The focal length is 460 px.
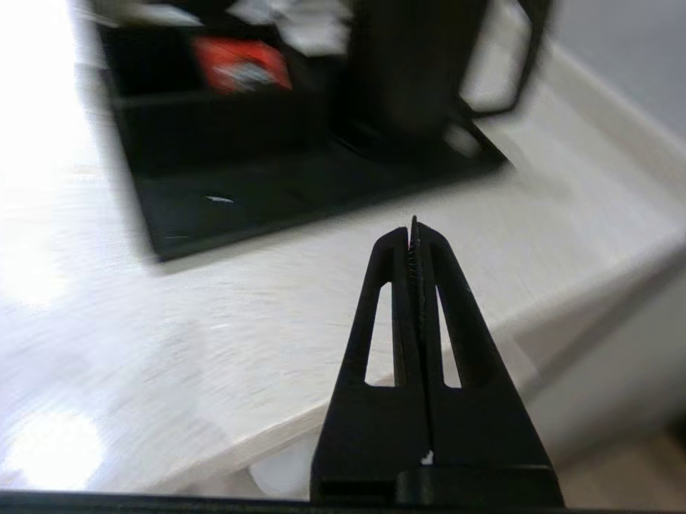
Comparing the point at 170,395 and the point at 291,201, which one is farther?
the point at 291,201

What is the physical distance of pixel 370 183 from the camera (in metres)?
0.417

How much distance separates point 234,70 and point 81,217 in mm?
170

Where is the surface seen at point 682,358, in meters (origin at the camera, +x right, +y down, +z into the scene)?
(0.468, 0.140, 0.604)

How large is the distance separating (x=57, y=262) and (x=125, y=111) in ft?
0.373

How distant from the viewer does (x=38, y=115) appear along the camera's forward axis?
0.414 meters

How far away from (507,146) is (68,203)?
1.431 feet

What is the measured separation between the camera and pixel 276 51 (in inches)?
16.36

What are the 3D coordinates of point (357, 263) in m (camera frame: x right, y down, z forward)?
(0.012, 0.005, 0.362)

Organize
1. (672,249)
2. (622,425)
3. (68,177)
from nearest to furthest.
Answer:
1. (68,177)
2. (672,249)
3. (622,425)

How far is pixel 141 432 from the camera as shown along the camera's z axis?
264mm

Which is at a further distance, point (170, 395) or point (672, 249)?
point (672, 249)

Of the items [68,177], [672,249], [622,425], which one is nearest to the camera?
[68,177]

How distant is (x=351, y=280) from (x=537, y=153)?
0.315 metres

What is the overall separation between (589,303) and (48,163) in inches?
19.22

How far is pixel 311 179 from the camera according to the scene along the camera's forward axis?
40.9 cm

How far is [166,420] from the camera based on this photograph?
270 mm

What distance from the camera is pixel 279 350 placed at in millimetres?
307

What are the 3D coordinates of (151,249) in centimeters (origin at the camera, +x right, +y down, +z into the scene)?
(-13.5, -0.5, 33.7)

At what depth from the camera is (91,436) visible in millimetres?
260

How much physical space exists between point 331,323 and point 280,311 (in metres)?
0.037

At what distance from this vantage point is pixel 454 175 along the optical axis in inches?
17.61
